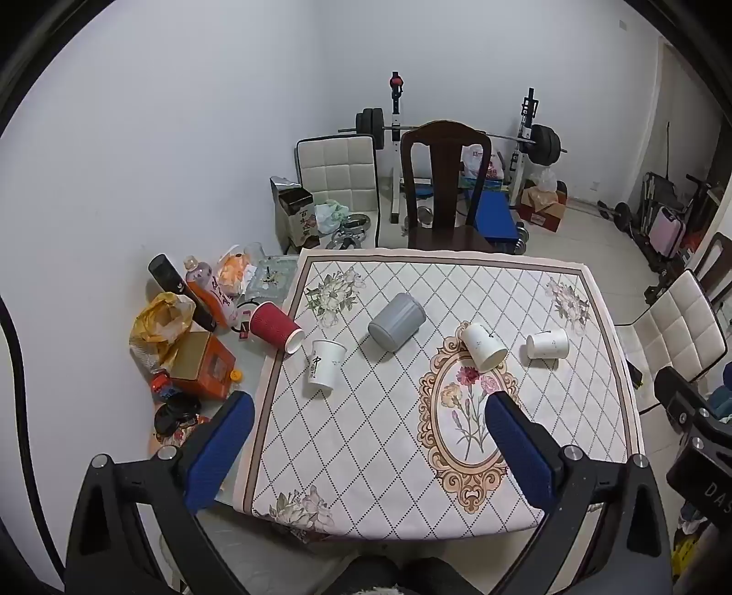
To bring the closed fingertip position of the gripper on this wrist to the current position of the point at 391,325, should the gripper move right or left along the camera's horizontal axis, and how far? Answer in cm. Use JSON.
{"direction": "right", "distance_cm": 4.8}

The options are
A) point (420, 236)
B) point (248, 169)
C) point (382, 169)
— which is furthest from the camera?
point (382, 169)

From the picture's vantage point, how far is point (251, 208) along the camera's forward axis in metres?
0.947

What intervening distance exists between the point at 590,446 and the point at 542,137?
1.993m

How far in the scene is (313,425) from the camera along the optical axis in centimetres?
51.4

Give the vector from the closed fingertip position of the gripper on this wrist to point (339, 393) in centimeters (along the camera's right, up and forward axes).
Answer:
(-5.7, -13.6, 42.2)

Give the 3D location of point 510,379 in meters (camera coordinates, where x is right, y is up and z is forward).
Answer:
(0.306, -0.148, 0.532)

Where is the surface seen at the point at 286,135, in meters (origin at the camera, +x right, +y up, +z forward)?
(-0.387, 0.833, 1.119)

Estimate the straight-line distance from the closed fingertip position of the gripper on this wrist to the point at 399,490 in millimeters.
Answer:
417

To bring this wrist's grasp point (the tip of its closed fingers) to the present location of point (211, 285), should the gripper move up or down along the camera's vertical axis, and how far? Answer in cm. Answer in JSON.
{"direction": "up", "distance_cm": 9.0}

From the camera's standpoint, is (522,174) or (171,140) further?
(522,174)

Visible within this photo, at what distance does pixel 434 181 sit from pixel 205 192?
0.974 meters

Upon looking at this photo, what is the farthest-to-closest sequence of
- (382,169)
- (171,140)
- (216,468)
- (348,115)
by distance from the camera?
1. (382,169)
2. (348,115)
3. (171,140)
4. (216,468)

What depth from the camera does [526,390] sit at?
51.2cm

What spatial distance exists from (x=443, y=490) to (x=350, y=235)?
115.1cm

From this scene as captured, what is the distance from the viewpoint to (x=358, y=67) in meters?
1.486

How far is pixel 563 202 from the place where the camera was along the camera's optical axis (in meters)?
1.763

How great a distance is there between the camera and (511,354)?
0.567 meters

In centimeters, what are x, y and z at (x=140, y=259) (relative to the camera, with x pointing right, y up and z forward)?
(-51.3, 11.3, 47.5)

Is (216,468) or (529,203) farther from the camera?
(529,203)

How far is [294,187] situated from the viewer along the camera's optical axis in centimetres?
113.9

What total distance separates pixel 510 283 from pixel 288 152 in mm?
1151

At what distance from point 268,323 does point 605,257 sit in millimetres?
2557

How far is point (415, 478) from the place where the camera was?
1.435 ft

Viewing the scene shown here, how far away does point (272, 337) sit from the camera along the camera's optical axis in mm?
582

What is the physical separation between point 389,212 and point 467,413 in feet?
6.147

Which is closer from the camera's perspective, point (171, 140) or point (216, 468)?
point (216, 468)
